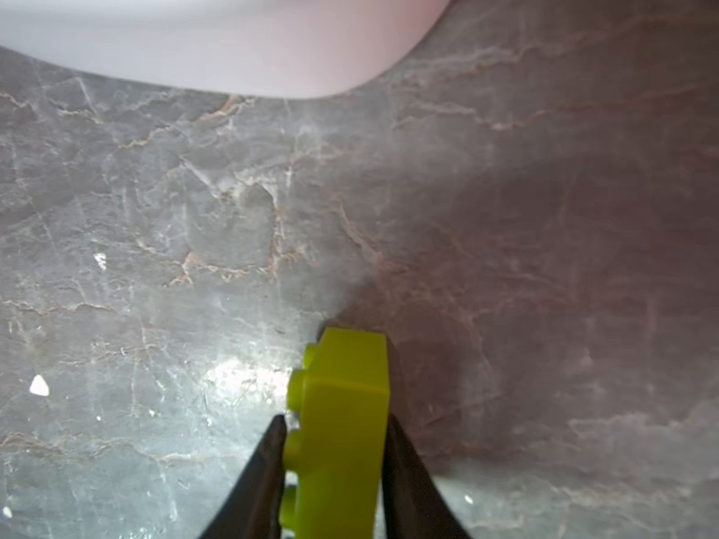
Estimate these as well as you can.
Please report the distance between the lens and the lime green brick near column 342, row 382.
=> 7.3 centimetres
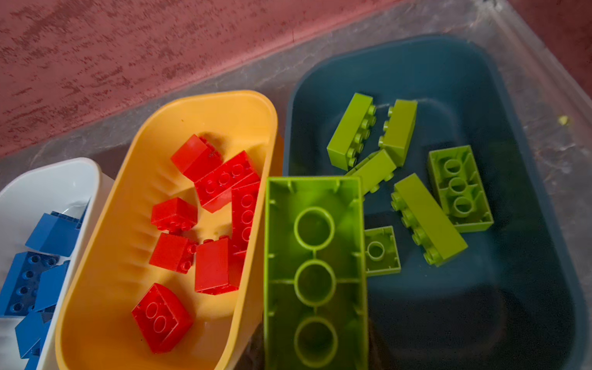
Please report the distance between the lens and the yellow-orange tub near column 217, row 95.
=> 27.3 centimetres
